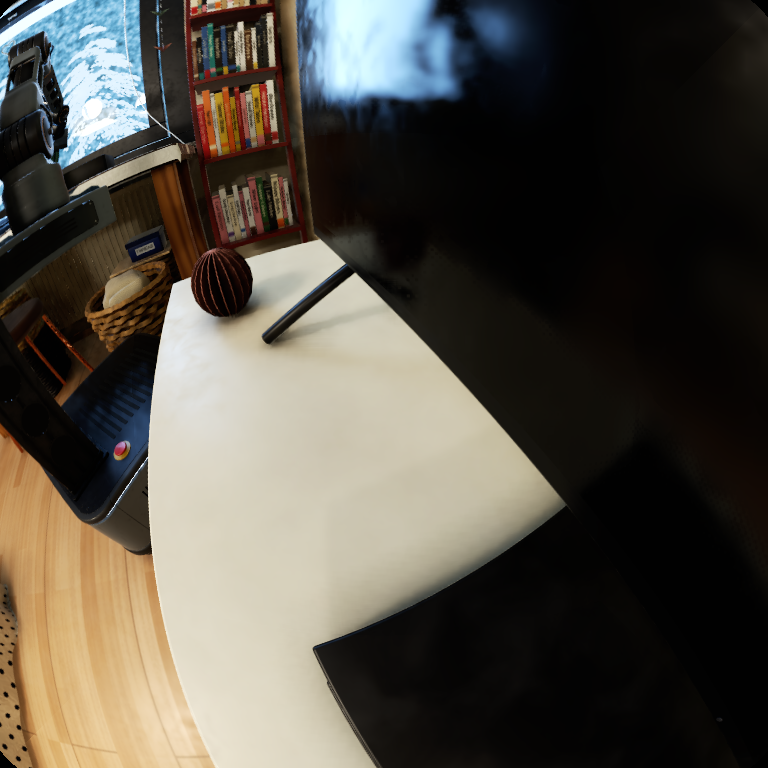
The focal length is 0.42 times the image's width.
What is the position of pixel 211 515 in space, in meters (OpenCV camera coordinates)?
(-0.121, 0.092, 0.190)

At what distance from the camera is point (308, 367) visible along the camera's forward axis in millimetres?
295

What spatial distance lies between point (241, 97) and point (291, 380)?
1285mm

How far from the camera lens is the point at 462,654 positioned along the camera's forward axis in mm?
100

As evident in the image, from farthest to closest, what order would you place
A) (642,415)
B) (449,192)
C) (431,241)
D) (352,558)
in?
(352,558), (431,241), (449,192), (642,415)

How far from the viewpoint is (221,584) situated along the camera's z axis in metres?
0.156

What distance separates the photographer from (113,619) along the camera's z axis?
1.368 ft

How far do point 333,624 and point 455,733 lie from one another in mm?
93

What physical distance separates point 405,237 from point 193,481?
0.226 metres

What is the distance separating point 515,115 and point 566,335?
0.076 meters

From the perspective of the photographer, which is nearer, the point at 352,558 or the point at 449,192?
the point at 449,192

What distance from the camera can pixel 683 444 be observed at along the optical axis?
0.199ft

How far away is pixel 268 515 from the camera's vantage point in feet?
0.633

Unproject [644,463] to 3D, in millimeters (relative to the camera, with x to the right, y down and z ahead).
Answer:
(82, 25, 75)

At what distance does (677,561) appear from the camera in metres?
0.063

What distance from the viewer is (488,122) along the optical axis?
8.2cm

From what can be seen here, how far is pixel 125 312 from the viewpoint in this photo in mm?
762

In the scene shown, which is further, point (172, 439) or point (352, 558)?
point (172, 439)

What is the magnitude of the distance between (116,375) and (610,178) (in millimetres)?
971

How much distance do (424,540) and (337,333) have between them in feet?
0.738

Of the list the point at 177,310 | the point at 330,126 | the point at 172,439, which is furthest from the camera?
the point at 177,310

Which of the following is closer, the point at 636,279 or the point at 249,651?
the point at 636,279

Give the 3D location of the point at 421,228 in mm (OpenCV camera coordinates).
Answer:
(19, -79, 149)
